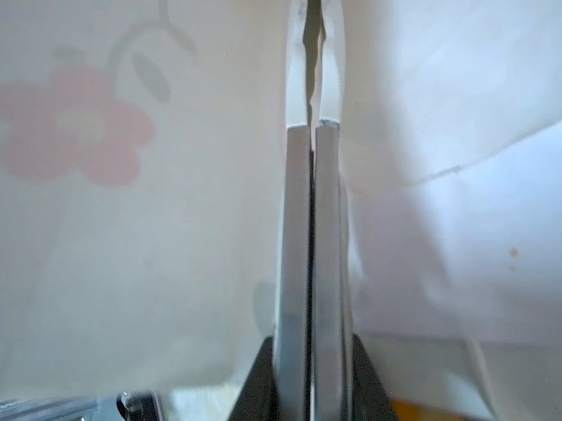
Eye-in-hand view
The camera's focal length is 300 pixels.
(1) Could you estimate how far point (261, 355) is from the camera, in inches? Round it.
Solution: Approximately 3 in
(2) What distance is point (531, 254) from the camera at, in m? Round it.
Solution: Approximately 0.08 m
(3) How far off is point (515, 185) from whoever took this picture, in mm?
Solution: Approximately 76 mm
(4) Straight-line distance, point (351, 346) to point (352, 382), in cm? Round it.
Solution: Approximately 1 cm
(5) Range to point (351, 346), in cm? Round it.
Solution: Approximately 8 cm
